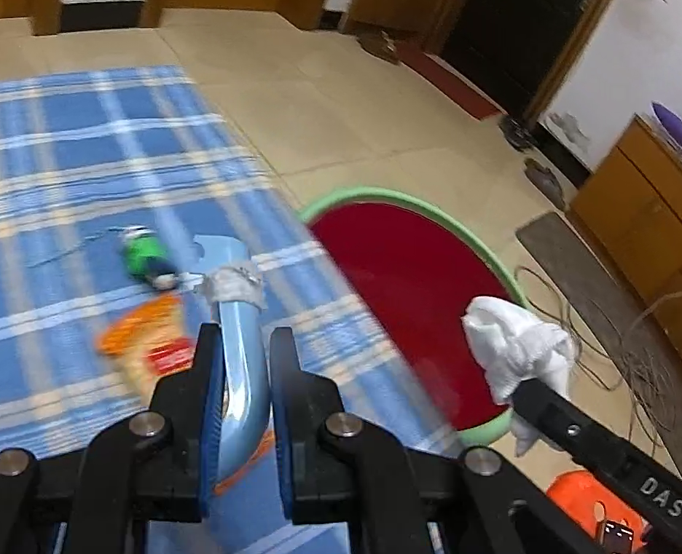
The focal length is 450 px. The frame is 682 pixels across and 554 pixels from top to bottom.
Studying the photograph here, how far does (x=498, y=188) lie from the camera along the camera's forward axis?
1.777 metres

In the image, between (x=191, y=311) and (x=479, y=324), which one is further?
(x=191, y=311)

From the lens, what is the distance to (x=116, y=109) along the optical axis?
0.315 m

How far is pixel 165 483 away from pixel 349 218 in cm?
36.0

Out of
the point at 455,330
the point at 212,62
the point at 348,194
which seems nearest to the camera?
the point at 348,194

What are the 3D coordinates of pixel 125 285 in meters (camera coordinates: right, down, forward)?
(-0.119, 0.006, 0.230)

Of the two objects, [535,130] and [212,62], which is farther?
[535,130]

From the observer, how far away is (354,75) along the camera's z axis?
1.920 meters

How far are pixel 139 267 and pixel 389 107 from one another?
179.3cm

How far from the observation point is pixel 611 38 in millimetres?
1829

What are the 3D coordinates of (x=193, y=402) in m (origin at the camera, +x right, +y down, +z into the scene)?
(-0.029, 0.026, 0.085)

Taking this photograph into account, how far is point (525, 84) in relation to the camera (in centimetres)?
236.2

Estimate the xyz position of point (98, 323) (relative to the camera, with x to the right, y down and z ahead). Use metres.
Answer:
(-0.124, 0.027, 0.208)

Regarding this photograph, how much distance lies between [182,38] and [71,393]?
177.6 centimetres

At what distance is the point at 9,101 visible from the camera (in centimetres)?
26.7

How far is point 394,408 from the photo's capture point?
25.7 cm

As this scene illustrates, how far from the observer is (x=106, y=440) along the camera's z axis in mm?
67

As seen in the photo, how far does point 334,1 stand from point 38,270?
234.5cm

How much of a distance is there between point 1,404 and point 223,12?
7.261 ft

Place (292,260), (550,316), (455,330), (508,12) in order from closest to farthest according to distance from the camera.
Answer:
(292,260), (455,330), (550,316), (508,12)

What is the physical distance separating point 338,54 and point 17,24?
4.889 ft

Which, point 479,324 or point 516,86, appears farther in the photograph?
point 516,86

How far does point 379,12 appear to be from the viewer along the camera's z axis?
7.474ft
